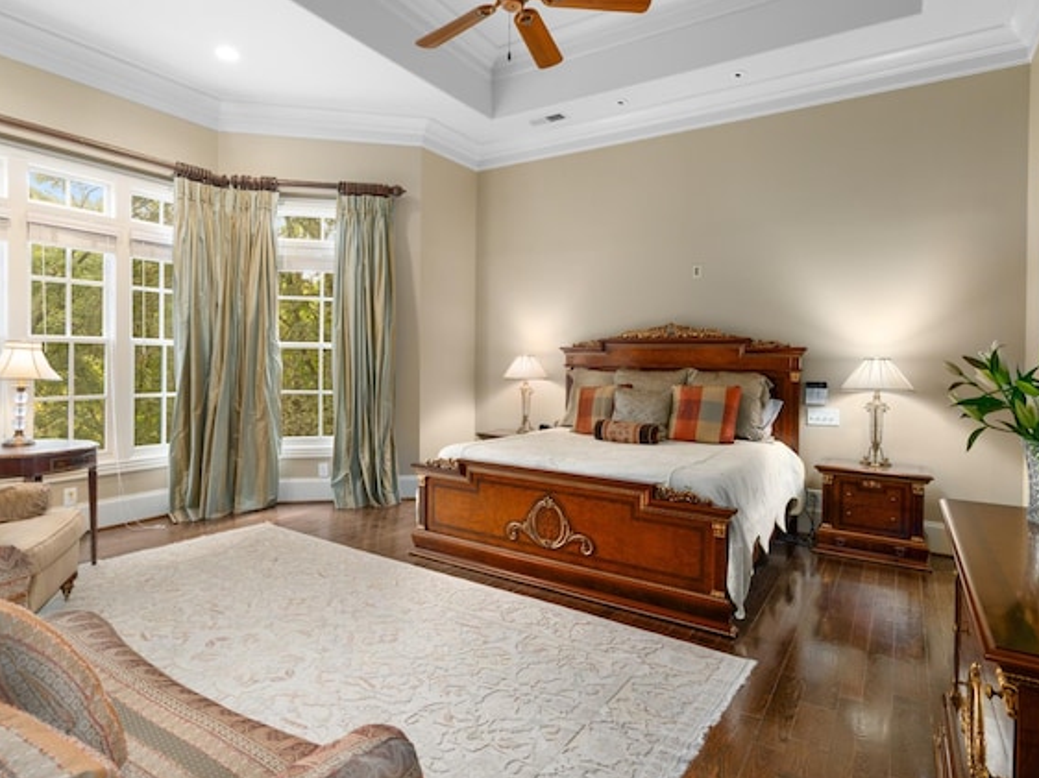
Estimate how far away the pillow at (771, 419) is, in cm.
427.5
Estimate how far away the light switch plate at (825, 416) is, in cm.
432.4
